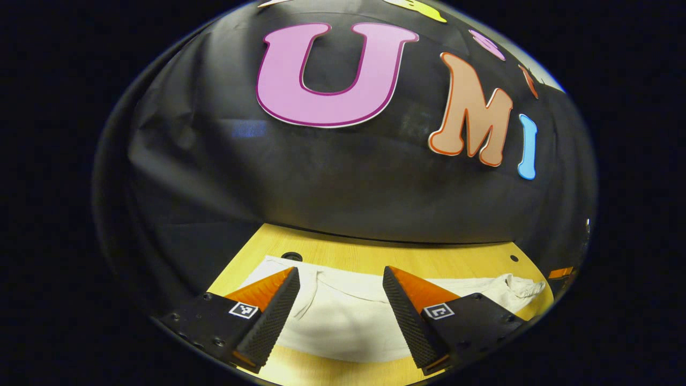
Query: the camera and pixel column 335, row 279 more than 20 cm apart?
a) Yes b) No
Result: a
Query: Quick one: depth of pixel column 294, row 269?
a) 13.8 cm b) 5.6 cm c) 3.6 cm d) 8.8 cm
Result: a
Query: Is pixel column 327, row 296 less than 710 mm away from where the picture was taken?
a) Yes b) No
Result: a
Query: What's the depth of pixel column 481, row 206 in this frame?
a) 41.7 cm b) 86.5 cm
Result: a
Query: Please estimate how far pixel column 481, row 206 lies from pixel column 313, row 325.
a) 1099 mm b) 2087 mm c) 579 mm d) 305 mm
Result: c
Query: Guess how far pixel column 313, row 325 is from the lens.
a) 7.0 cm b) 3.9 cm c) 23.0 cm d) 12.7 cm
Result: c
